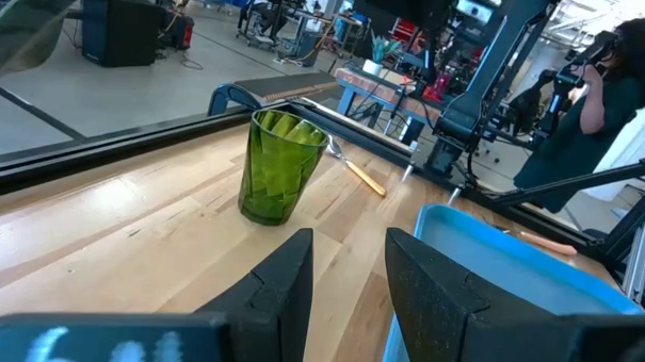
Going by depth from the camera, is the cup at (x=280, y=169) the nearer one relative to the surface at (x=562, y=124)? Yep
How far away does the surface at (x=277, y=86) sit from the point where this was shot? ~4.41 m
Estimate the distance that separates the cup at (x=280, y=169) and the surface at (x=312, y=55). ~6.07 m
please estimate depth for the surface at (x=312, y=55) ~6.03 m
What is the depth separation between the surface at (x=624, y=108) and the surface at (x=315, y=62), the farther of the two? ~4.84 m
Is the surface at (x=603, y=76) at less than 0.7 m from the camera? Nope
